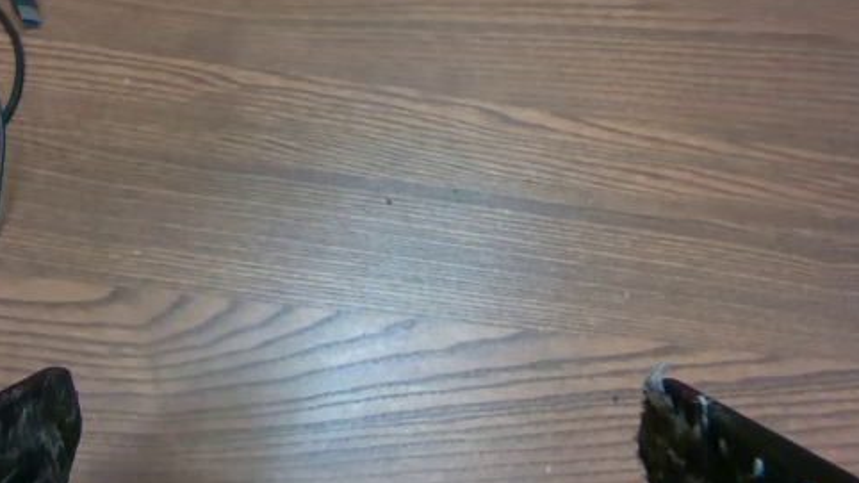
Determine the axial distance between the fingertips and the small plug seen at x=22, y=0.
13.3 in in the pointing direction.
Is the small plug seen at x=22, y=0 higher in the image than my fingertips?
Yes.
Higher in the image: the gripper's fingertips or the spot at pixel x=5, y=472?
In the image, the gripper's fingertips appear higher than the spot at pixel x=5, y=472.
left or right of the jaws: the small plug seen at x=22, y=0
For the small plug seen at x=22, y=0, it's left.
